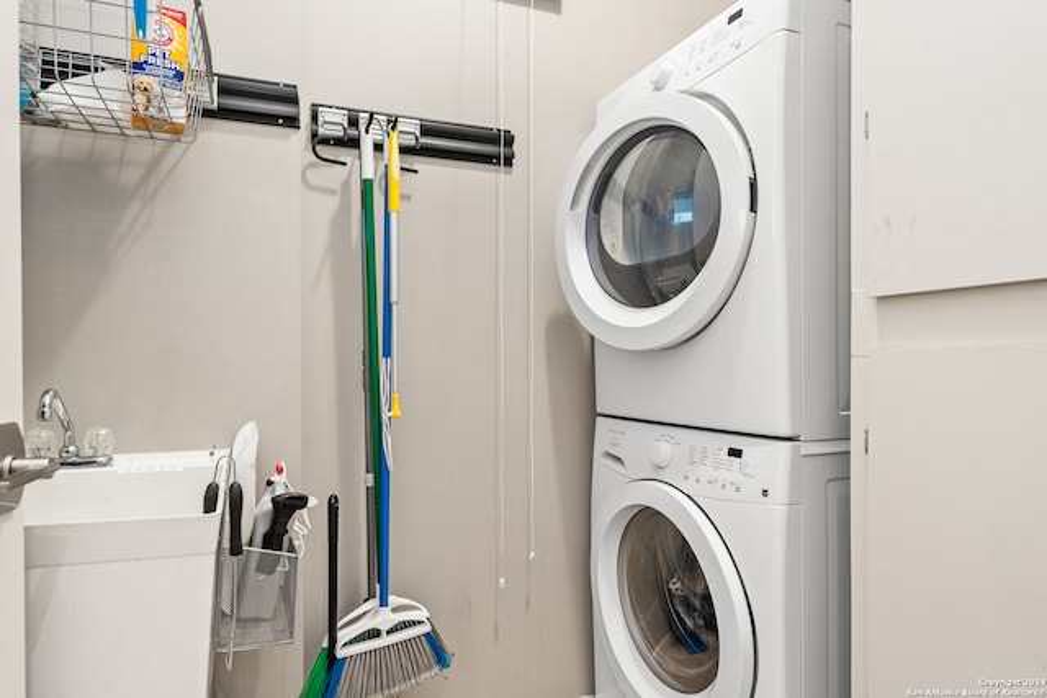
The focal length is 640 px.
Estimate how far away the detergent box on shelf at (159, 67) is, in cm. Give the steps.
Endpoints: (159, 4), (159, 133)
True size: about 21.5 cm
Apparent size = 133 - 4 = 129 px
Depth = focal length * true size / apparent size = 640 * 21.5 / 129 = 106.7 cm
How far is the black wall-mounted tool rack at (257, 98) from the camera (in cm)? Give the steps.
Endpoints: (203, 110), (300, 123)
True size: about 20.9 cm
Apparent size = sqrt((300 - 203)^2 + (123 - 110)^2) = 98 px
Depth = focal length * true size / apparent size = 640 * 20.9 / 98 = 136.5 cm
